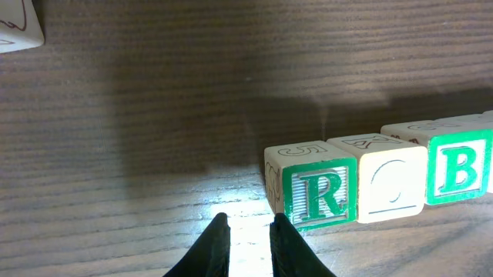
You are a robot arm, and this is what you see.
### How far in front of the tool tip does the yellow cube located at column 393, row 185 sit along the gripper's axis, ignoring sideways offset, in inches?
It's 0.4 in.

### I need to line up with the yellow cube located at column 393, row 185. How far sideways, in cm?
Something like 5.9 cm right.

